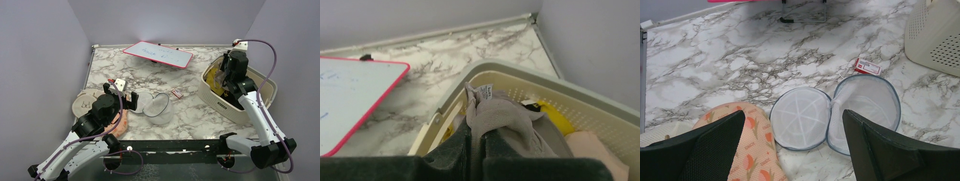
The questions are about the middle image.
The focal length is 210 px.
- far object the spot at pixel (x=594, y=116) vs the grey-brown bra at (x=504, y=114): The spot at pixel (x=594, y=116).
- far object the basket at (x=571, y=90) vs the spot at pixel (x=426, y=99): The spot at pixel (x=426, y=99).
- far object the spot at pixel (x=338, y=6) vs the spot at pixel (x=609, y=150): The spot at pixel (x=338, y=6).
- far object the spot at pixel (x=451, y=79) vs the spot at pixel (x=427, y=123): The spot at pixel (x=451, y=79).
